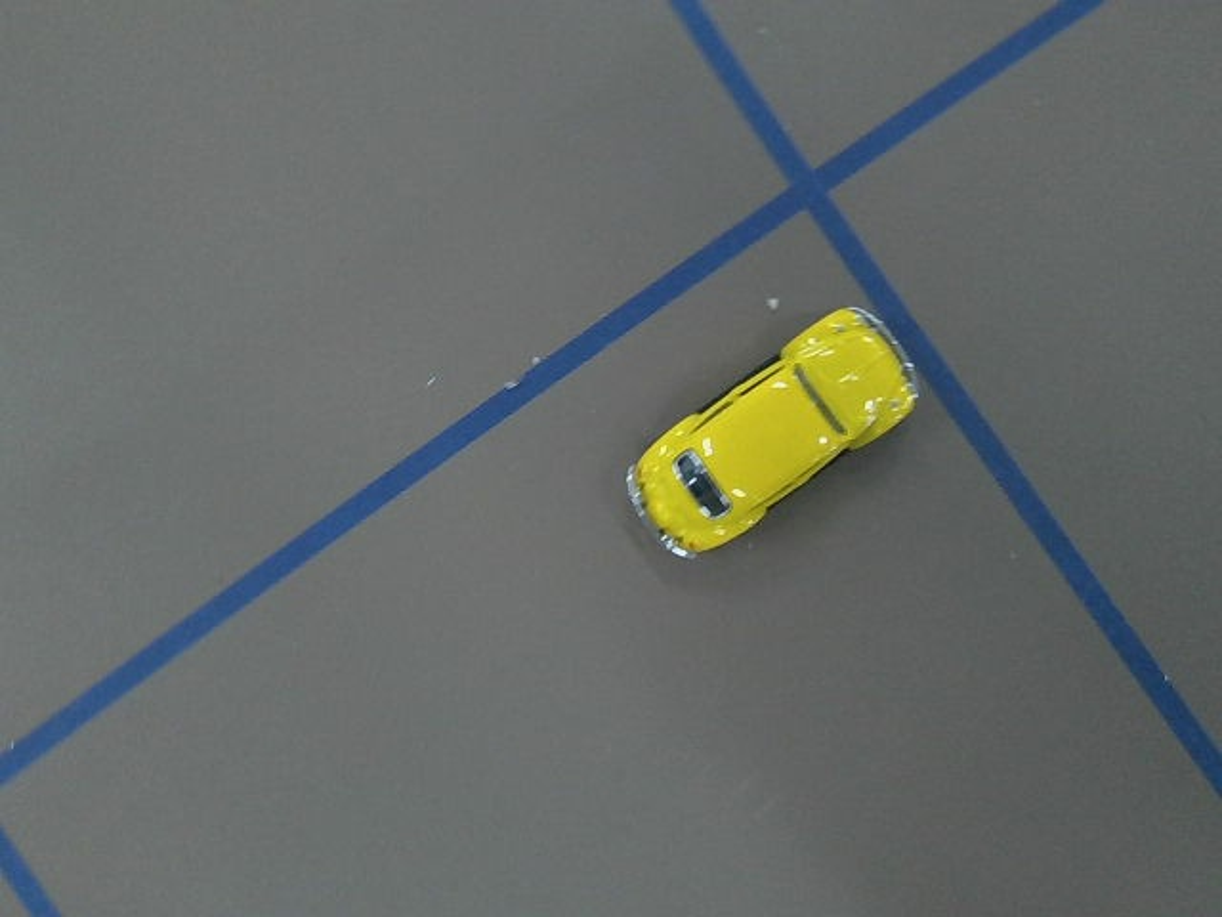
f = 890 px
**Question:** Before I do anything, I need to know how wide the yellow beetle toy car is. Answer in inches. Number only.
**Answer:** 1.6

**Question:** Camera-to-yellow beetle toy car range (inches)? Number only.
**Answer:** 11.7

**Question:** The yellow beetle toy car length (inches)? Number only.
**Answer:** 4.3

